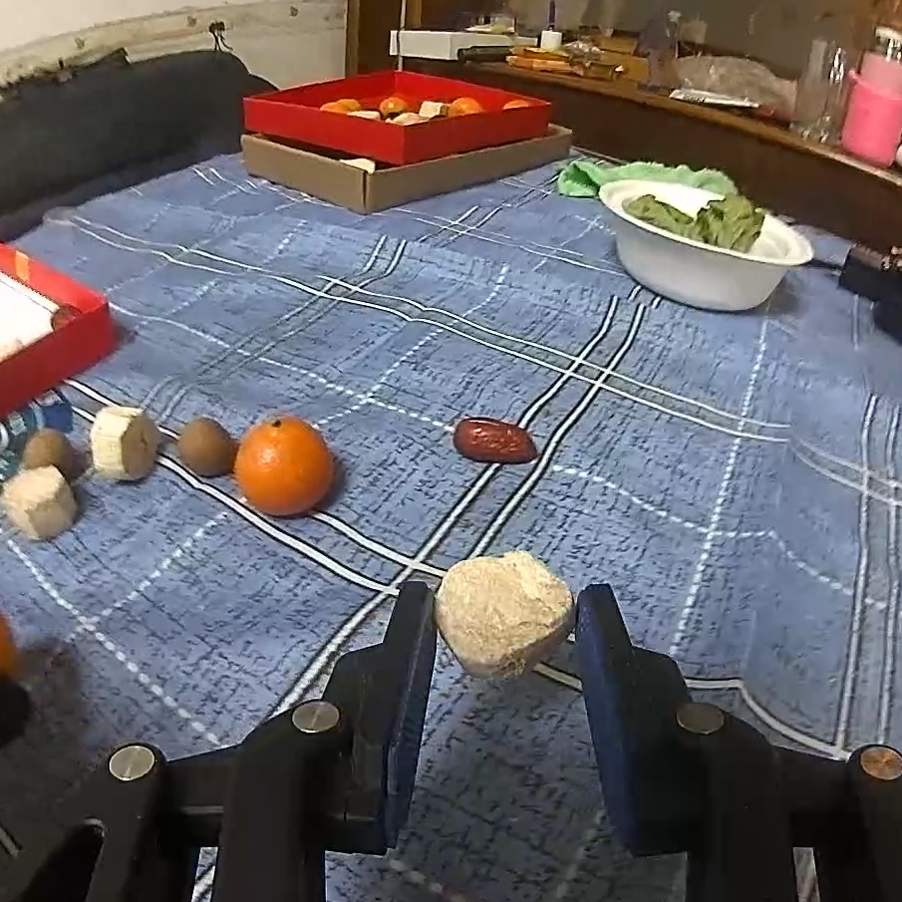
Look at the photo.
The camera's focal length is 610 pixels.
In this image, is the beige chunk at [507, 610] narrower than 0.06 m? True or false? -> True
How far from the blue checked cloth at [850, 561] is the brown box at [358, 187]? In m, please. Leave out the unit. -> 0.434
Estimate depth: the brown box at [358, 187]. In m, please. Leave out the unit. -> 0.452
